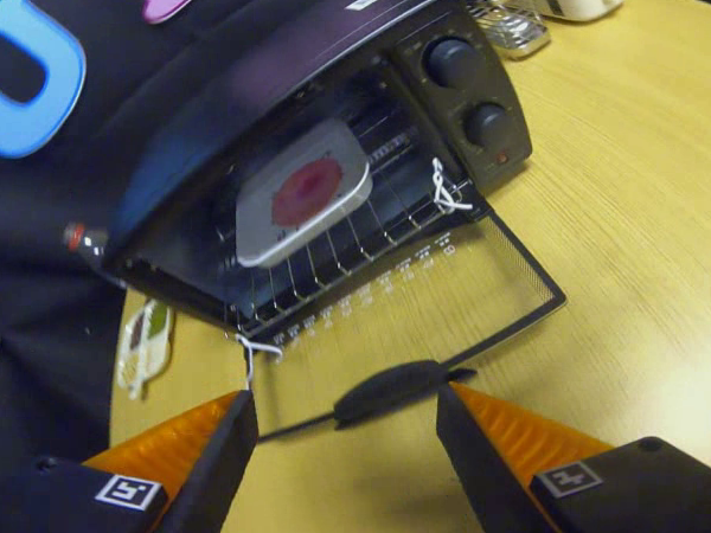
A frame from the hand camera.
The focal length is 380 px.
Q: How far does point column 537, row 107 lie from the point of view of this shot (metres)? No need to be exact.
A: Point column 537, row 107 sits about 0.35 m away.
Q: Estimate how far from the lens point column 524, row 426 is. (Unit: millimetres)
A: Somewhere near 110 mm.
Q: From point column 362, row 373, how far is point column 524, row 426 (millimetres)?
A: The distance is about 218 mm.
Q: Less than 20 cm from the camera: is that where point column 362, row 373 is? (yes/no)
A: no
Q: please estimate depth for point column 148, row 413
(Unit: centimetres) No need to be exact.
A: 45 cm or so.
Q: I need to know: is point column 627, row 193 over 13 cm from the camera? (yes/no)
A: yes
